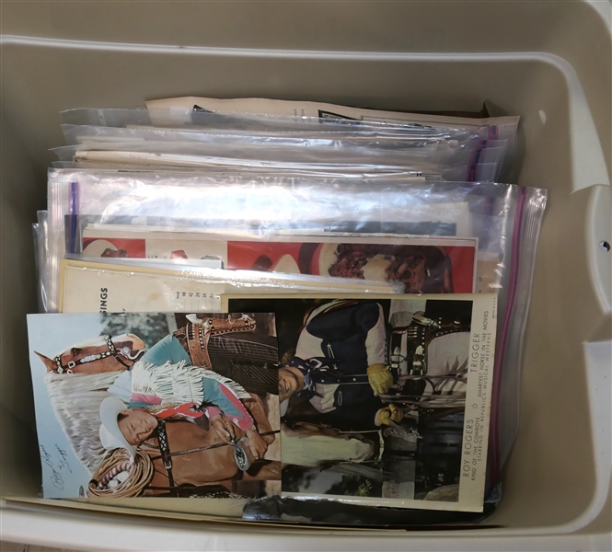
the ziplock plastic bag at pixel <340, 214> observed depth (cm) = 46.7
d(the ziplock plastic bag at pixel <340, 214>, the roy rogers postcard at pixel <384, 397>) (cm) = 13.2
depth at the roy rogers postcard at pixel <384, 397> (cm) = 45.2
